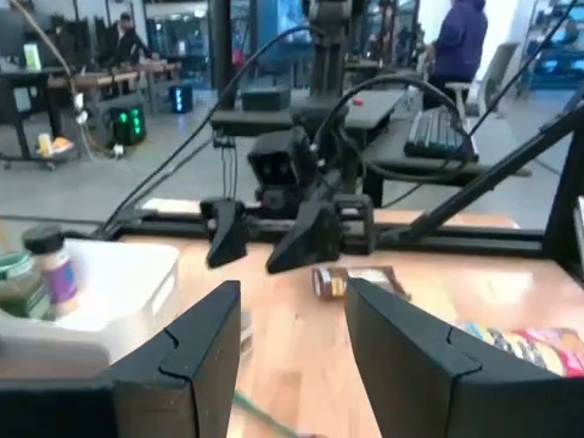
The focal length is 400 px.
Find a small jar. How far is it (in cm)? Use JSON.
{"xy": [44, 237], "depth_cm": 45.7}
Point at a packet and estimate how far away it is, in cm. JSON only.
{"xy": [330, 278], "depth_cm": 52.5}
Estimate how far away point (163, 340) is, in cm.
7.1
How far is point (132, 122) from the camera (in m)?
4.59
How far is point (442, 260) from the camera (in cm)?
60.8
